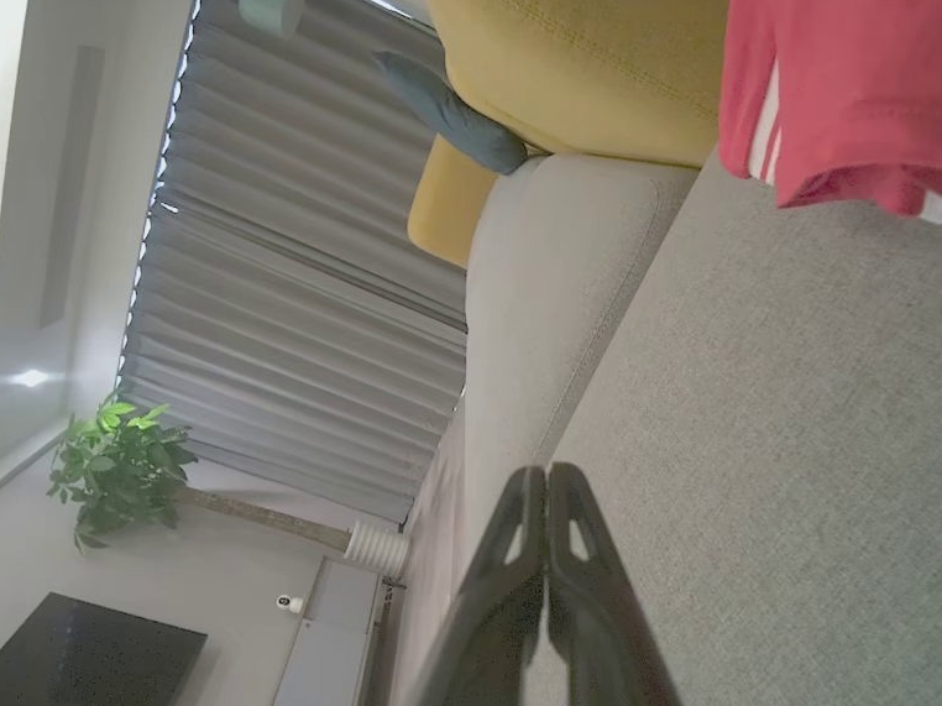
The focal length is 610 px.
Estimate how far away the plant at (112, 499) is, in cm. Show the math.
True size: about 77.2 cm
Endpoints: (98, 547), (140, 410)
Size in pixels = sqrt((140 - 98)^2 + (547 - 410)^2) = 143 px
Distance = focal length * true size / size in pixels = 610 * 77.2 / 143 = 329.3 cm
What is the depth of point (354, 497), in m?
4.415
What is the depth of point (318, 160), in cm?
346.0
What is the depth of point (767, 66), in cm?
23.4
